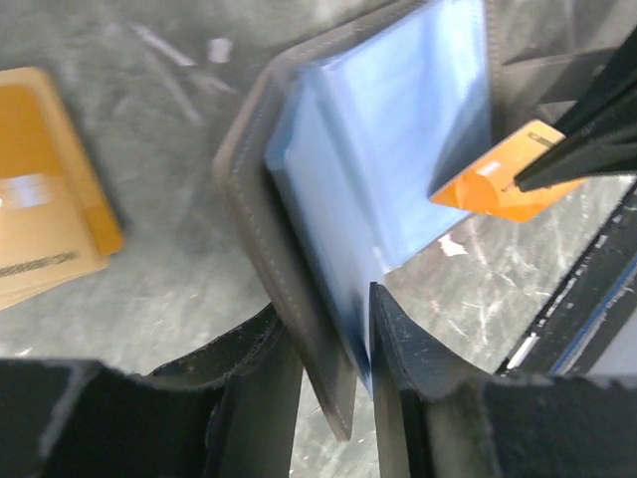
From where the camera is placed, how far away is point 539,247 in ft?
0.81

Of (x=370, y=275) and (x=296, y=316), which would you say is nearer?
(x=296, y=316)

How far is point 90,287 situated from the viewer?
0.15 meters

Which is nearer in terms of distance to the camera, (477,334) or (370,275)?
(370,275)

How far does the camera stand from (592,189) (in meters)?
0.25

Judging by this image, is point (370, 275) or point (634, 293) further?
point (634, 293)

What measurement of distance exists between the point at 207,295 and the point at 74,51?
88 millimetres

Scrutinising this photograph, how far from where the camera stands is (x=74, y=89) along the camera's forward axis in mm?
122

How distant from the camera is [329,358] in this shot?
0.11 metres

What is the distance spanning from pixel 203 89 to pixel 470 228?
5.64 inches

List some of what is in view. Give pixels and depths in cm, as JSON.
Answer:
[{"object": "orange card", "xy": [493, 181], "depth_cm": 17.8}, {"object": "card holder", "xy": [394, 139], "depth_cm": 16.4}]

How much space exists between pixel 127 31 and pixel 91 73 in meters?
0.01

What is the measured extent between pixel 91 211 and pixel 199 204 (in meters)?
0.03

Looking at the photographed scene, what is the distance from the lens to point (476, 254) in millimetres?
224

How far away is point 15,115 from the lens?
0.11m

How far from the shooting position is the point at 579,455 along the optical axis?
28 mm

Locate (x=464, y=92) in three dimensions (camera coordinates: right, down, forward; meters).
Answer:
(0.059, -0.060, 0.170)

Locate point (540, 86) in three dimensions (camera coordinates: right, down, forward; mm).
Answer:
(97, -66, 178)
